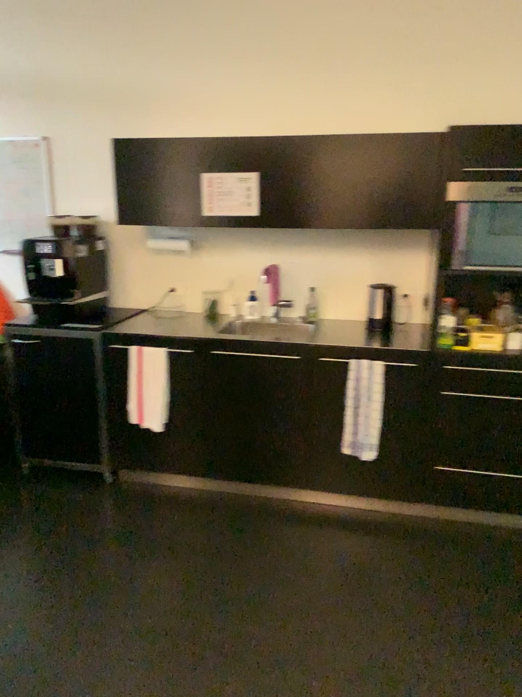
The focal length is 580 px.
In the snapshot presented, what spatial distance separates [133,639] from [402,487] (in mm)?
1466

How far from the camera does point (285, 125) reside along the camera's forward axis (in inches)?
124

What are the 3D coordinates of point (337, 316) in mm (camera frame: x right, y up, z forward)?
(453, 147, 3381)

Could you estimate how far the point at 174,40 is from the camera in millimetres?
3178

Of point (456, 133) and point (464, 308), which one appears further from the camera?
point (464, 308)

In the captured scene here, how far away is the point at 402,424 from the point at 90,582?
62.5 inches

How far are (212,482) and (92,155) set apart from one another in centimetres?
203

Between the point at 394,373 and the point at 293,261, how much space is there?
37.8 inches

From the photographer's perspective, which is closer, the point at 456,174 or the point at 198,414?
the point at 456,174

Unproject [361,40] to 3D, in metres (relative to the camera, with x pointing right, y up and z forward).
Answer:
(0.53, 1.55, 2.99)

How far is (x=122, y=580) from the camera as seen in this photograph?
8.02ft

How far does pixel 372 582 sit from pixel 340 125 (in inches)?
90.0

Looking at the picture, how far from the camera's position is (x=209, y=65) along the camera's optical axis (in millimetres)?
3170

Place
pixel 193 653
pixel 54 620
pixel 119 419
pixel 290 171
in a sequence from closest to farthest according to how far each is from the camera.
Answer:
1. pixel 193 653
2. pixel 54 620
3. pixel 290 171
4. pixel 119 419

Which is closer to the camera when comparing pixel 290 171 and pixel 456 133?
pixel 456 133

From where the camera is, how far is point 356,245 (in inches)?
129

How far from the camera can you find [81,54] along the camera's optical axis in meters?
3.30

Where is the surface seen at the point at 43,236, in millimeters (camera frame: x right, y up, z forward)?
(-1346, 646, 3584)

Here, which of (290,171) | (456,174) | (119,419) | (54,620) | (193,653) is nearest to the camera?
(193,653)

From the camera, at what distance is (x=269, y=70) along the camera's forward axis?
123 inches

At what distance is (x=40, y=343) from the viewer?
3146mm

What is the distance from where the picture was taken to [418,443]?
2.82 meters

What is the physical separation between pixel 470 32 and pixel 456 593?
2.64 m
